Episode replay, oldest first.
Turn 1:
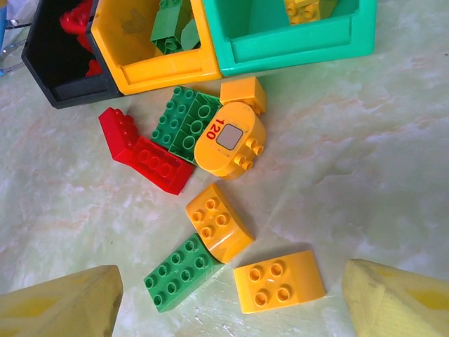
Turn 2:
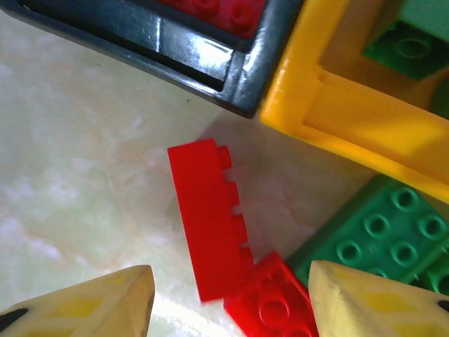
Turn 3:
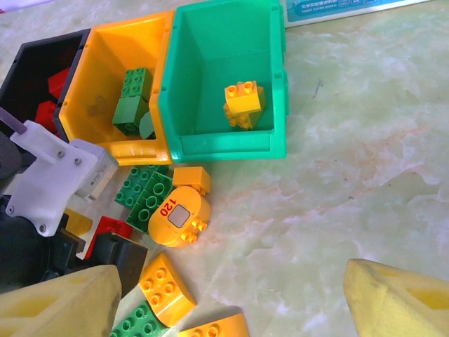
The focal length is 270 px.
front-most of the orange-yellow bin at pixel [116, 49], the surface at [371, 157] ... surface at [371, 157]
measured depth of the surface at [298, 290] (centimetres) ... 24.3
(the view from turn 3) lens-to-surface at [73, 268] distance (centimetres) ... 19.6
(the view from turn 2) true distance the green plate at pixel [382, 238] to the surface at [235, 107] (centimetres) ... 8.3
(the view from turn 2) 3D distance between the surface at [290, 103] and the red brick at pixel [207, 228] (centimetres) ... 5.6
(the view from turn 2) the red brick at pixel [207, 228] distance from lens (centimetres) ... 10.8
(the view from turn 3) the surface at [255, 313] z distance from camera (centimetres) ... 24.5
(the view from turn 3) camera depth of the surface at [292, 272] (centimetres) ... 25.0
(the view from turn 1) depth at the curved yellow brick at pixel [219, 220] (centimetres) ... 21.7
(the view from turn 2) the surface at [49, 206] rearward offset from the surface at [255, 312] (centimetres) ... 2.7
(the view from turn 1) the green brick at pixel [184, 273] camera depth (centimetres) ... 21.8
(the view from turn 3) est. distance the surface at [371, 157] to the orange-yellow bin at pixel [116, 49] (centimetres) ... 34.7
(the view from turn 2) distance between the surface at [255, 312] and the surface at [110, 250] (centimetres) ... 7.9
